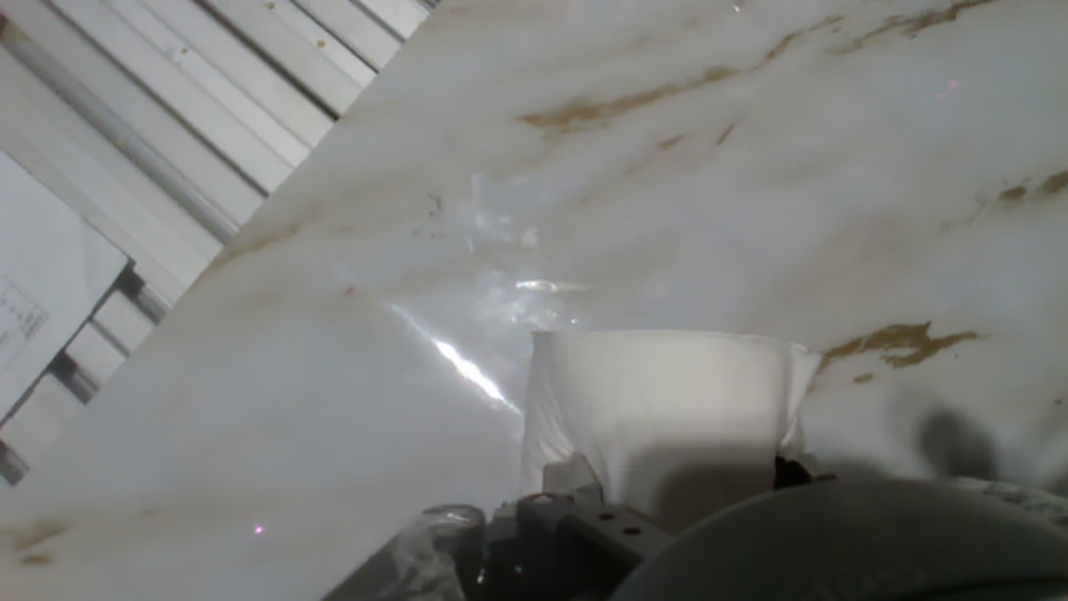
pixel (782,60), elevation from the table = 0.0cm
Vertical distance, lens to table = 32.2cm
